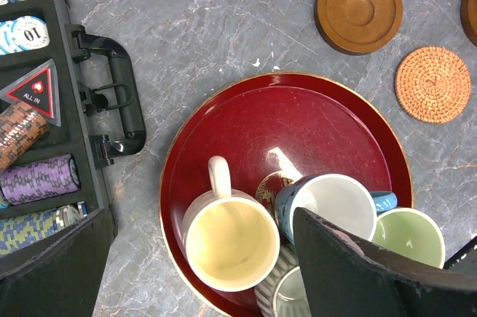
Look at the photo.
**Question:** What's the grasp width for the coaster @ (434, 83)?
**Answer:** 9.9 centimeters

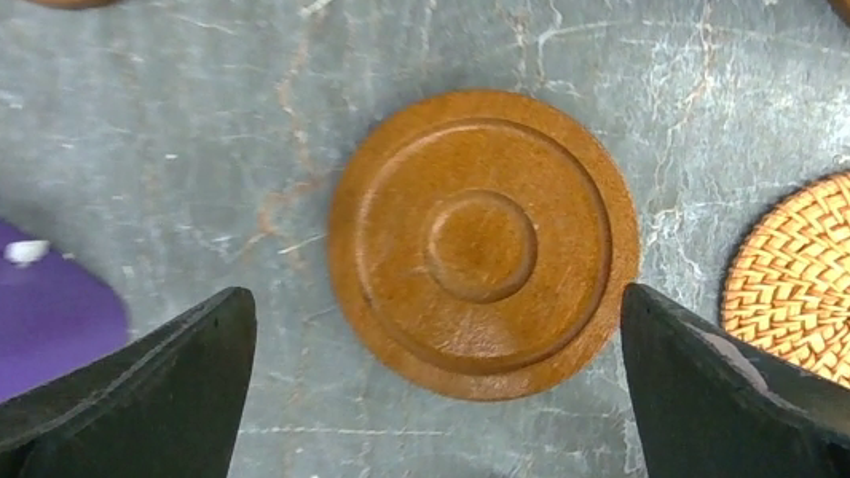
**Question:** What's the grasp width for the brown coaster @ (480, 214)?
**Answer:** 10.7 centimeters

